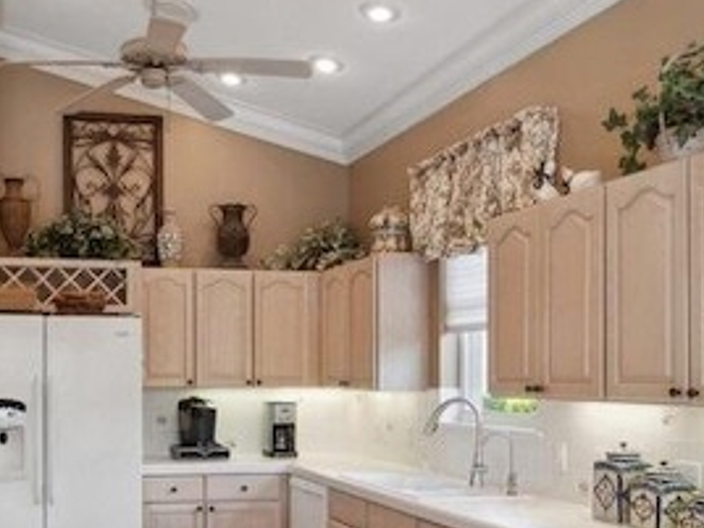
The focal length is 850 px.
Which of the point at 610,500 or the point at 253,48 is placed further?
the point at 253,48

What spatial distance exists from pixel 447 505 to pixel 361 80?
258 centimetres

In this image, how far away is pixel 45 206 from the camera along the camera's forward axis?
17.8 ft

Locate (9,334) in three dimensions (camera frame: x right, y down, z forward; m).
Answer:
(-1.82, 0.37, 4.31)

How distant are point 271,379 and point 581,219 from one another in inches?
110

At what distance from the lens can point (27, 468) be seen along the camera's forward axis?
426 centimetres

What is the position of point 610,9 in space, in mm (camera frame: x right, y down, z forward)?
(974, -976, 3746)

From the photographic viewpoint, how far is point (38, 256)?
497cm

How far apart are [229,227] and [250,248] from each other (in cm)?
32

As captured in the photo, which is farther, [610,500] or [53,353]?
[53,353]

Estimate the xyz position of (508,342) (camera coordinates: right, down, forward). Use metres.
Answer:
(0.62, 0.33, 3.65)

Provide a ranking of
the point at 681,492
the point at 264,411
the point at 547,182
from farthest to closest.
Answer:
the point at 264,411
the point at 547,182
the point at 681,492

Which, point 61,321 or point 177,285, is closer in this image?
point 61,321

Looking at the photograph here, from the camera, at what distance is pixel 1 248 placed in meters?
5.22

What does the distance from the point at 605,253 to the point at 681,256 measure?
0.34 m

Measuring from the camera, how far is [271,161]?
20.0 ft

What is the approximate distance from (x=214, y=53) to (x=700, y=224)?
3.07 metres

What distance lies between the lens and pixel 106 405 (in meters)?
4.47

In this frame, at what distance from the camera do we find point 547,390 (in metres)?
3.35

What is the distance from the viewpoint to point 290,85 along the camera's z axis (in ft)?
17.6

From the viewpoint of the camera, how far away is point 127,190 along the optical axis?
5.64m

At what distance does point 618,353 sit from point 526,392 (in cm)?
54

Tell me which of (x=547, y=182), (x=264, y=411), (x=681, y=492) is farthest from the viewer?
(x=264, y=411)
